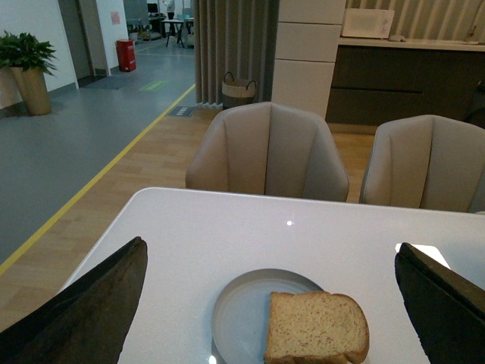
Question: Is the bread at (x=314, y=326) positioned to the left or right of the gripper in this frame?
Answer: Right.

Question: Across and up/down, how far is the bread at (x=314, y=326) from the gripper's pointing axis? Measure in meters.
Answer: 0.094 meters to the right and 0.318 meters down.

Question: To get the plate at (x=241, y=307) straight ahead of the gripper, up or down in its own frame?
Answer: Down.

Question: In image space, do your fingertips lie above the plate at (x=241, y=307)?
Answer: Yes.

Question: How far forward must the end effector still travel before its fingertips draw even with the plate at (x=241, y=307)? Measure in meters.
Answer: About 0.250 meters.

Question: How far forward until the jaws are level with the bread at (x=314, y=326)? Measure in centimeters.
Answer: About 19.4 centimeters.

